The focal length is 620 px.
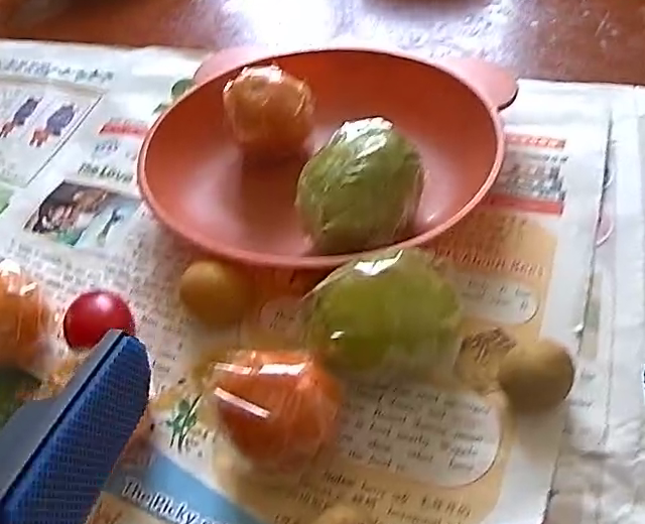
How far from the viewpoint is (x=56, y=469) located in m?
0.084

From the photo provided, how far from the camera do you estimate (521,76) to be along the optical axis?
0.304 metres

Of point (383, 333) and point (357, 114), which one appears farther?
point (357, 114)

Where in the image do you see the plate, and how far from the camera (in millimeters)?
[203, 202], 270 millimeters

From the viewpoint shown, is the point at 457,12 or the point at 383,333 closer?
the point at 383,333

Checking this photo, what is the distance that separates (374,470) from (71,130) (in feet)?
0.858

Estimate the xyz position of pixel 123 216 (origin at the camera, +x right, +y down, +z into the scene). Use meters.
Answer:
(-0.094, -0.019, 0.282)

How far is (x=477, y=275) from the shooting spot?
0.230 meters

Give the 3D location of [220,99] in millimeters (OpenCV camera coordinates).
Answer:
(-52, -79, 296)

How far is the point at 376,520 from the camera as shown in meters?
0.181

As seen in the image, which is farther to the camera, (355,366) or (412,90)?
(412,90)

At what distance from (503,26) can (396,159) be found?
0.171m

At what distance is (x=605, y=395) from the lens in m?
0.190

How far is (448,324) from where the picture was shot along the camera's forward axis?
0.190m

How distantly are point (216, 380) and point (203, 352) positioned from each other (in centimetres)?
5.1

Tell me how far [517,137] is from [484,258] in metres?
0.071

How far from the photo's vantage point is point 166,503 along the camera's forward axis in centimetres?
19.5

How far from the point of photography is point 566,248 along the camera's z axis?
22.9 centimetres
